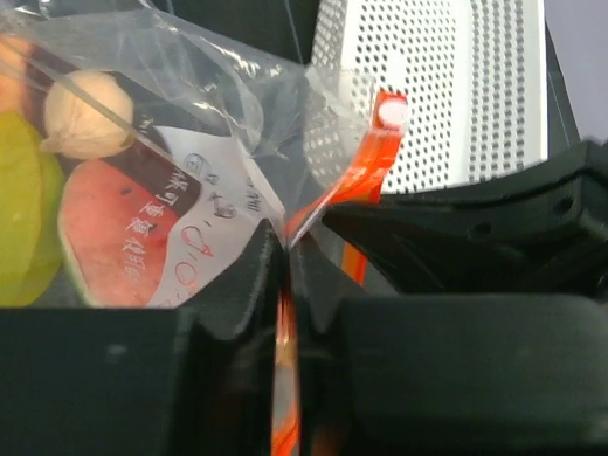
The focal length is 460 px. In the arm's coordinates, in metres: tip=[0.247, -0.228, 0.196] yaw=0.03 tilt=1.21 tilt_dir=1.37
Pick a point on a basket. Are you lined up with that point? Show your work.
Basket: at (434, 35)
Spot straight below the gripper: (142, 269)
Gap right in the picture: about 0.284 m
Gap up in the picture: about 0.257 m
Picture right, in the arm's axes = (cos(yaw), sin(yaw)) = (cos(0.03), sin(0.03)) = (1.000, 0.030)
Picture up, in the arm's axes = (-sin(yaw), cos(yaw)) = (-0.030, 1.000)
Move = gap right * picture right + gap up * picture up = 0.284 * (1.000, 0.030) + 0.257 * (-0.030, 1.000) = (0.276, 0.266) m
New position = tip + move = (0.247, -0.228) + (0.276, 0.266) = (0.523, 0.038) m
Length of the move = sqrt(0.276^2 + 0.266^2) = 0.383 m
Lined up (within 0.02 m)? 0.383 >= 0.02, so no
